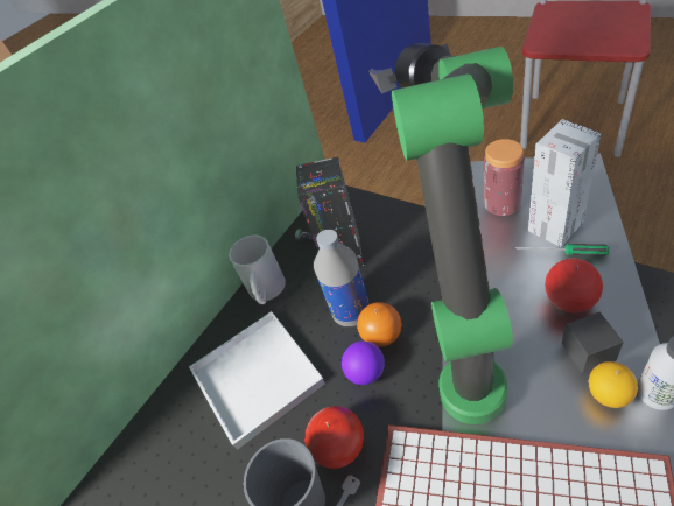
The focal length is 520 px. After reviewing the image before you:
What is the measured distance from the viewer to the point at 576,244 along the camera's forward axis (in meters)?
0.854

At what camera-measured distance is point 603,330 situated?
70.9 cm

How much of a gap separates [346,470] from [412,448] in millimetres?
96

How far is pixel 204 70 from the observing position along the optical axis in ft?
2.514

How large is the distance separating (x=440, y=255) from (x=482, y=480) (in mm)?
308

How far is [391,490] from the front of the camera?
0.676m

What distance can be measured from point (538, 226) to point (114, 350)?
0.703 meters

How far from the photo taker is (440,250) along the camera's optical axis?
0.562 m

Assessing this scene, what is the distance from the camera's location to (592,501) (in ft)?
2.015

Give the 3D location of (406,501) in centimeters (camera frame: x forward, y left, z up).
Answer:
(66.3, -8.8, -31.3)

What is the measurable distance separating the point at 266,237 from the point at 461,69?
1.723ft

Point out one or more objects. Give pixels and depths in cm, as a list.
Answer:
- key [348,491]: 70.2 cm
- mug [259,271]: 88.8 cm
- keyboard [532,497]: 63.3 cm
- ball [363,363]: 75.6 cm

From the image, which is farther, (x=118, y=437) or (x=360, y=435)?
(x=118, y=437)

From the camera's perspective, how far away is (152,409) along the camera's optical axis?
853mm

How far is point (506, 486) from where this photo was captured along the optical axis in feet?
2.132

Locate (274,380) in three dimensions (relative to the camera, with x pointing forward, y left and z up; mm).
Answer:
(835, 96, -199)

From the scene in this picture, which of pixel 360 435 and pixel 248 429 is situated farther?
pixel 248 429
